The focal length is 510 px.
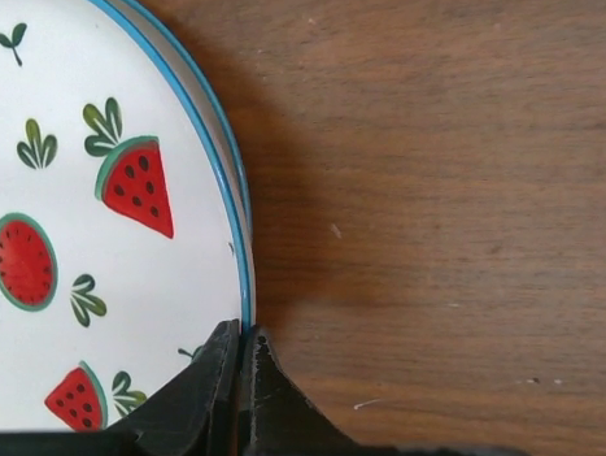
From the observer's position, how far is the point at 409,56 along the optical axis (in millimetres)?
187

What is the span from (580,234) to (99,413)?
0.686 feet

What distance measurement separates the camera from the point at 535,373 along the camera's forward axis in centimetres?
20.1

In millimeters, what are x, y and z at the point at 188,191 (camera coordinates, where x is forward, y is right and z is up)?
(187, -43, 13)

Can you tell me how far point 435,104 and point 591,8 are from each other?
5.7 centimetres

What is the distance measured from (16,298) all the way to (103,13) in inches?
5.08

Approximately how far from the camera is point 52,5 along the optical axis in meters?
0.180

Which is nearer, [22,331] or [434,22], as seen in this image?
[434,22]

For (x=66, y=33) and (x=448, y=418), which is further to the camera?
(x=448, y=418)

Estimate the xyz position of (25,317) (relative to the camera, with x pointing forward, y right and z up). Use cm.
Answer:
(21.9, -12.6, -4.0)

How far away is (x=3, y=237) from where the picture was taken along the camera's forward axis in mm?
214

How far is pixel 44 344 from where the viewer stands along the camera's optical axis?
8.60 inches

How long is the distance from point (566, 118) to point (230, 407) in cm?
15.9

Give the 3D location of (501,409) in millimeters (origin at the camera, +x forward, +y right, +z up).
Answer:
(206, 80, -74)

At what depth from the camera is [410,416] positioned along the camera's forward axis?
21.3cm

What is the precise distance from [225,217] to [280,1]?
0.272 feet

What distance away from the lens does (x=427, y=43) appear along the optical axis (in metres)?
0.186

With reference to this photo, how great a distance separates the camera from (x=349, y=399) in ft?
0.708

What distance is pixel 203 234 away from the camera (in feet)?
0.620

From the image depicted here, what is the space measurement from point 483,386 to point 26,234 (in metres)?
0.202
